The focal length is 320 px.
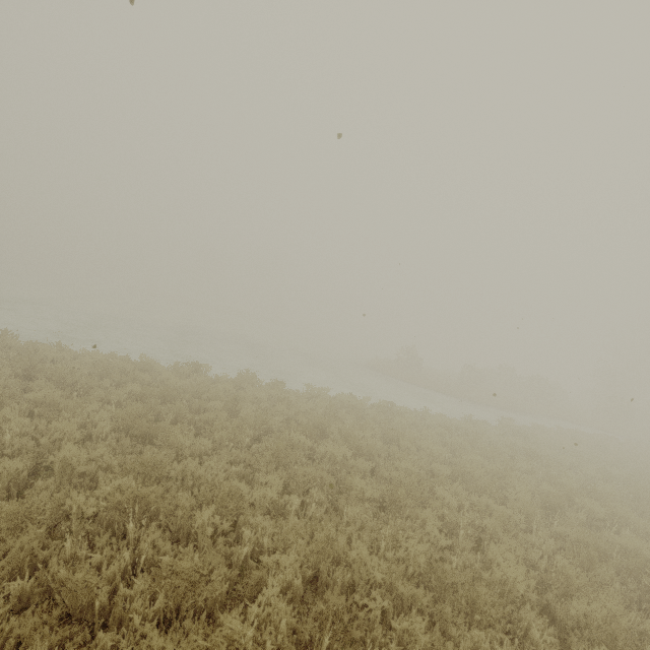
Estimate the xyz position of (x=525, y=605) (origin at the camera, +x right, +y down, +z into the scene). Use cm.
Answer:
(274, 383, 444)

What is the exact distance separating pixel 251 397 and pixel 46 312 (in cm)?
1825

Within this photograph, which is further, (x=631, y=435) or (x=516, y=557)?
(x=631, y=435)

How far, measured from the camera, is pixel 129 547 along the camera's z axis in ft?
14.3

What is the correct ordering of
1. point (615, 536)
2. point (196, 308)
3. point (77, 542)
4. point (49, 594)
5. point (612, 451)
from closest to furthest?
point (49, 594) < point (77, 542) < point (615, 536) < point (612, 451) < point (196, 308)

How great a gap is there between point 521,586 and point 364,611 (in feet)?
7.56

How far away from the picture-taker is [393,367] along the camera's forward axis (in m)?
32.0

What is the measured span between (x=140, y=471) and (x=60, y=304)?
2653cm

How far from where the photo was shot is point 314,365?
24.9 metres

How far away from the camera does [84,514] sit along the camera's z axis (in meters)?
4.22

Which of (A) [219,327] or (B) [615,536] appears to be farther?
(A) [219,327]

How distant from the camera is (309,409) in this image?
37.5 ft

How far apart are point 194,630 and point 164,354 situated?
15.1 meters

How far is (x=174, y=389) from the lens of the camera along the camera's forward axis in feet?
31.1

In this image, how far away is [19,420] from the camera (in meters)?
6.09

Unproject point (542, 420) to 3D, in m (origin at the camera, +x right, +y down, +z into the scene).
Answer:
(16.16, 7.12, 24.11)

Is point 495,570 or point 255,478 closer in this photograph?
point 495,570

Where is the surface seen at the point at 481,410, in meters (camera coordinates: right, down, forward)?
(10.80, 5.91, 22.38)

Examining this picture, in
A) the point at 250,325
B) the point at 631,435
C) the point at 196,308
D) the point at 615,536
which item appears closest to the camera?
the point at 615,536

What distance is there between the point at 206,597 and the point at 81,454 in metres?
3.07

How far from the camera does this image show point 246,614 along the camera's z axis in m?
3.74

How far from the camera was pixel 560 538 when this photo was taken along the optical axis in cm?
699
